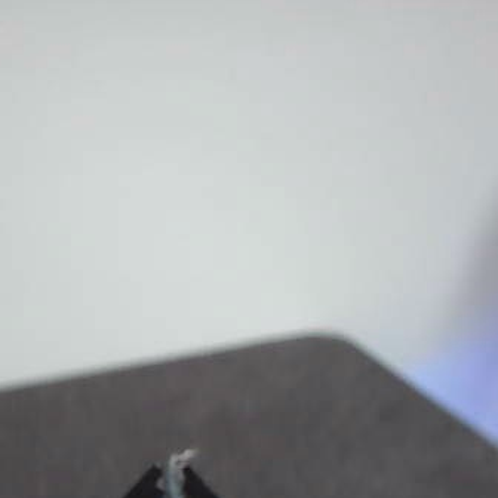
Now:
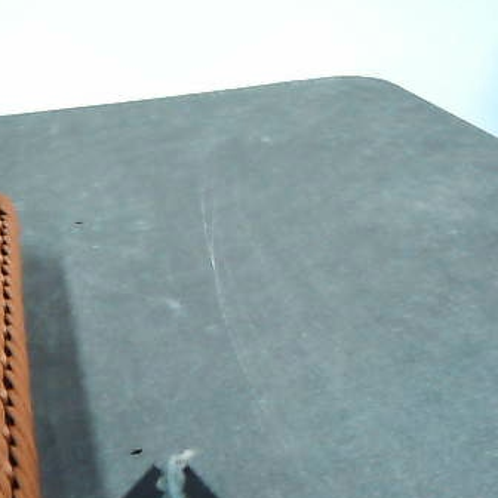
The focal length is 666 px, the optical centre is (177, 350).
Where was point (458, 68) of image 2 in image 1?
[407, 326]
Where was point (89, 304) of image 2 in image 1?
out of view
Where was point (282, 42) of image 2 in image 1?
[256, 316]
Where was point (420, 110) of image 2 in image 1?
[376, 369]
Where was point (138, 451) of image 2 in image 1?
out of view
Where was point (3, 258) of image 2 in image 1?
out of view
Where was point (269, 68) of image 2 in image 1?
[247, 336]
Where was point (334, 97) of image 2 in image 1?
[304, 355]
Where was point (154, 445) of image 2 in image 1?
out of view
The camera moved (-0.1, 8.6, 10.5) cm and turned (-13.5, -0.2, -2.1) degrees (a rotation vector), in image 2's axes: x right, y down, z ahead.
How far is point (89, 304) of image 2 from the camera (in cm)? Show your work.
Same point in image 1: out of view, so can't triangulate
Depth by eye ≈ 39.6 cm
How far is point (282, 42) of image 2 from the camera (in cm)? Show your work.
Same point in image 1: (256, 316)
Lens distortion: small
Without the rotation = (256, 316) rotated by (13.5, 0.2, 2.1) degrees = (266, 157)
Shift in y = 157 − 42 = 115 px
Pixels from centre = 157 − 350 = -193 px
Depth = (focal length × move down − pixels from centre × move ahead) ÷ shift = (666 × 8.6 − (-193) × 10.5) ÷ 115 = (5727.6 − (-2026.5)) ÷ 115 = 7754.1 ÷ 115 = 67.4 cm
